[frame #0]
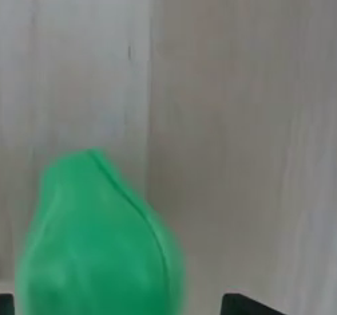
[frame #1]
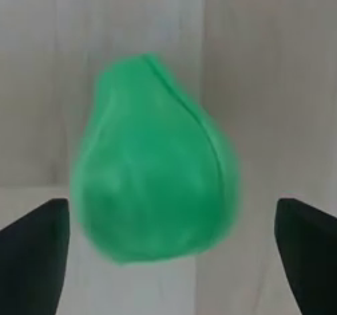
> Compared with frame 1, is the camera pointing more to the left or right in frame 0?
right
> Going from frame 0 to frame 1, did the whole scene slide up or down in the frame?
up
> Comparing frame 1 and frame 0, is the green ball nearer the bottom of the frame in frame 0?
yes
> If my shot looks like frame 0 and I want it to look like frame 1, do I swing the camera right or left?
left
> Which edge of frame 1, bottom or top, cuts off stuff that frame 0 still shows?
top
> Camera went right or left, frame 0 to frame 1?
left
